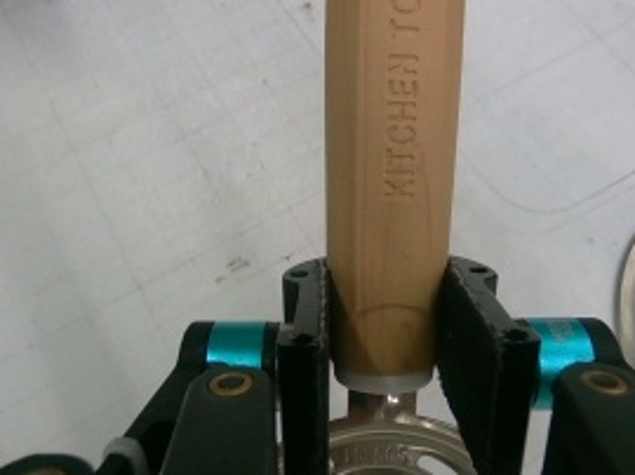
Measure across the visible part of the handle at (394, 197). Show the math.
Physical size ≈ 2.2 cm
Endpoints: (328, 197), (450, 197)
Apparent size = 450 - 328 = 122 px
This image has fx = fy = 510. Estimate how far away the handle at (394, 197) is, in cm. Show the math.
Depth = focal length * physical size / apparent size = 510 * 2.2 / 122 = 9.2 cm
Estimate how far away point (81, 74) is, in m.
0.25
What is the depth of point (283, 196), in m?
0.23
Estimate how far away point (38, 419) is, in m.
0.20
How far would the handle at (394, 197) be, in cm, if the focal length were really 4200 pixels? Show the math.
Depth = focal length * physical size / apparent size = 4200 * 2.2 / 122 = 75.7 cm
